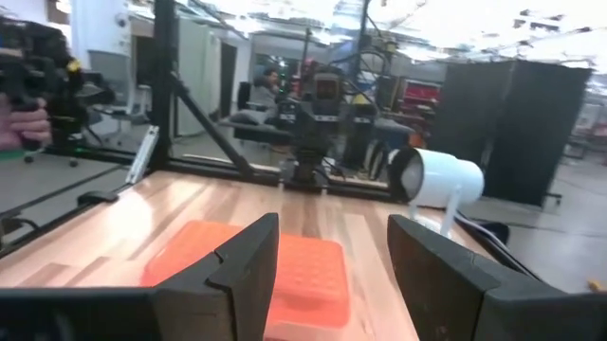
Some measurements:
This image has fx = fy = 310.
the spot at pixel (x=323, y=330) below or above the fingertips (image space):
Below.
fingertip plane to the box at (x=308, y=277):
0.163 m.
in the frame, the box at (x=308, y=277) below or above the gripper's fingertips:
Below.
